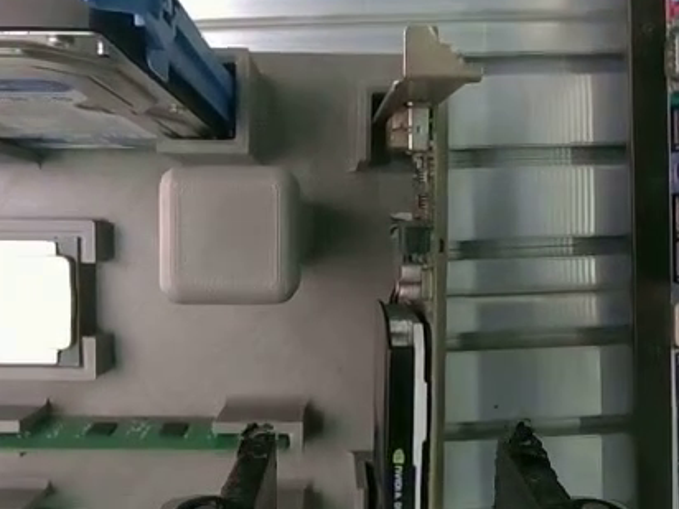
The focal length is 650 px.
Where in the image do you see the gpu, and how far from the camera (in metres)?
[401,480], 0.203 metres

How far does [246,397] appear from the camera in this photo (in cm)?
27.7

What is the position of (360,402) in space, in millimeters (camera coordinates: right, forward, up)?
(9, 277, -63)

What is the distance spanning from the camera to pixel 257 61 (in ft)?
0.889

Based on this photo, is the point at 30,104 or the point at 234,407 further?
the point at 234,407

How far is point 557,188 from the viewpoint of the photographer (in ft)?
0.911

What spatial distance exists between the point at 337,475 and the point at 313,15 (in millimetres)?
197

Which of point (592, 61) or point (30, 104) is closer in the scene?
point (30, 104)

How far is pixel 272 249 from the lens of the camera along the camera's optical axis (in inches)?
5.29

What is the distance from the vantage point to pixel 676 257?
0.258 metres

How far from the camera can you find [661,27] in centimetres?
25.7

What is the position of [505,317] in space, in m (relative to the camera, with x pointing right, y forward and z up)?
(0.072, 0.280, -0.027)

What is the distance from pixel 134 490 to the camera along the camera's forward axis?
0.277 metres

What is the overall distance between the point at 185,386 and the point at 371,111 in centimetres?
13.9

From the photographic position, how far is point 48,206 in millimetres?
273

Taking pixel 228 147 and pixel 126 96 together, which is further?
pixel 228 147

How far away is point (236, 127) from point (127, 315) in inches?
3.85

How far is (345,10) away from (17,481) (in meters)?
0.244
